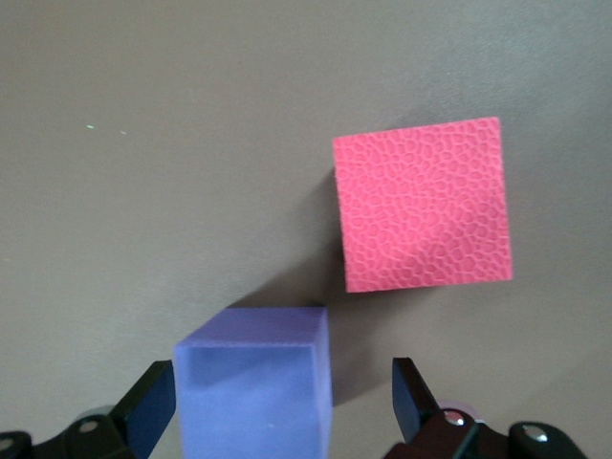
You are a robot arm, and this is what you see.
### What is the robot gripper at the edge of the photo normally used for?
It is normally used for grasping and holding objects.

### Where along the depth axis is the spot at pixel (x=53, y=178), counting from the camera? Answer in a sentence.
As far as I can tell, the spot at pixel (x=53, y=178) is 0.227 m from the camera.

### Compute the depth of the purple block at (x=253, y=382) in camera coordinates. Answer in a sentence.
From where the picture was taken, the purple block at (x=253, y=382) is about 0.148 m away.

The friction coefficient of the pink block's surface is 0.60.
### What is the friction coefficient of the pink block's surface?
0.60

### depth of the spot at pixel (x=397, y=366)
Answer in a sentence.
The spot at pixel (x=397, y=366) is at a depth of 0.140 m.

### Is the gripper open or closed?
The gripper is open, with its two fingers apart.

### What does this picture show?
A pink textured block and a bluish-purple block sit on a plain grey surface, with dark gripper fingers at the bottom edge.

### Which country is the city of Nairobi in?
Kenya

